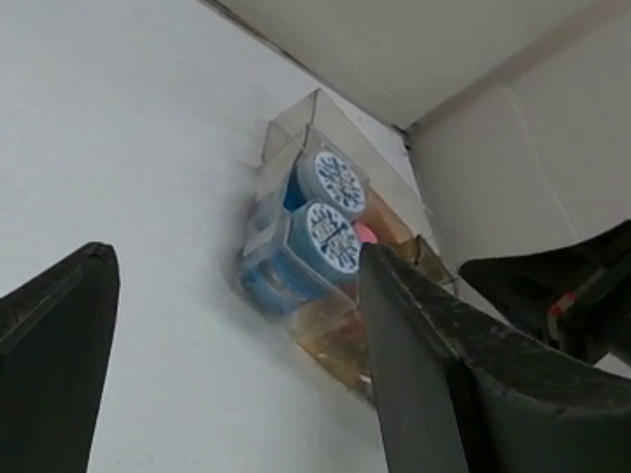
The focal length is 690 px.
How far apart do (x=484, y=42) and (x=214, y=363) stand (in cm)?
62.9

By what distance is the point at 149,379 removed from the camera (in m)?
0.404

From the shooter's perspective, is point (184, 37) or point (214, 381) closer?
point (214, 381)

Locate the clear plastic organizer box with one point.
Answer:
[302,123]

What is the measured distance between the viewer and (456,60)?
0.920 meters

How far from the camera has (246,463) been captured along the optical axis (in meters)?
0.441

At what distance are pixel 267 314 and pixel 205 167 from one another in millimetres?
128

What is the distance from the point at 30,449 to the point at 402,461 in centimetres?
5.4

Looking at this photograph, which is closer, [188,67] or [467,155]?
[188,67]

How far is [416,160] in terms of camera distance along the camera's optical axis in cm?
102.7

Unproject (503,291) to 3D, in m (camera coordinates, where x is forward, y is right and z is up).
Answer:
(0.486, 0.128, -0.037)

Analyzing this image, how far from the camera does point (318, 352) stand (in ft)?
1.787

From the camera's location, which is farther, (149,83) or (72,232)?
(149,83)

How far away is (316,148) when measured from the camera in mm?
558

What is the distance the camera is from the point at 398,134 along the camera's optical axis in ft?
3.329

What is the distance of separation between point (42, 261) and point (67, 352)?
288mm

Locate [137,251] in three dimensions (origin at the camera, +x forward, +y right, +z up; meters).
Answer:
(0.440, -0.116, -0.009)

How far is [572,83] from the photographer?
0.901 m
